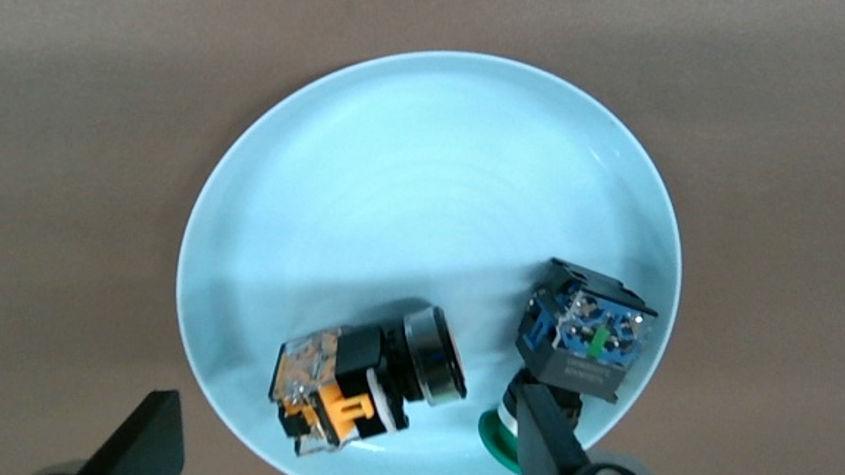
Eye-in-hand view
Query: In the wrist view, how should the gripper be shifted to sit in line with the light blue plate at x=415, y=176?
Result: right 2.0 centimetres and up 6.0 centimetres
Query: What is the distance between the camera and the light blue plate at x=415, y=176?
Result: 21.3 centimetres
